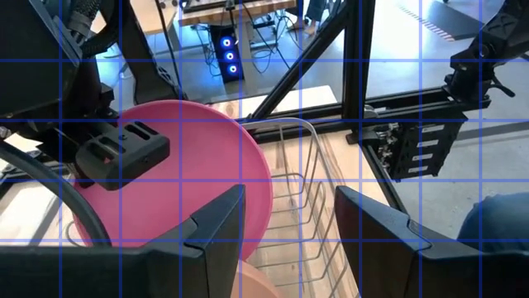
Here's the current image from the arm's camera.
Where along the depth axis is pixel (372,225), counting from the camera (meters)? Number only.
0.08
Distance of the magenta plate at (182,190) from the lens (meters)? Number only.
0.29
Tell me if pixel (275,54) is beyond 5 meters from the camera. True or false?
false
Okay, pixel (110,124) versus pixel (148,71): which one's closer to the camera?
pixel (110,124)
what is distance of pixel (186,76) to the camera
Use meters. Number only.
2.54
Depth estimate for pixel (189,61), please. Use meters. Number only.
2.80
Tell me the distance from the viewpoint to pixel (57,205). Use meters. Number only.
0.50
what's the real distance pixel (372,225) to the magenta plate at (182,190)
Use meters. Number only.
0.25
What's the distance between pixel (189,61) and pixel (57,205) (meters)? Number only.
2.56
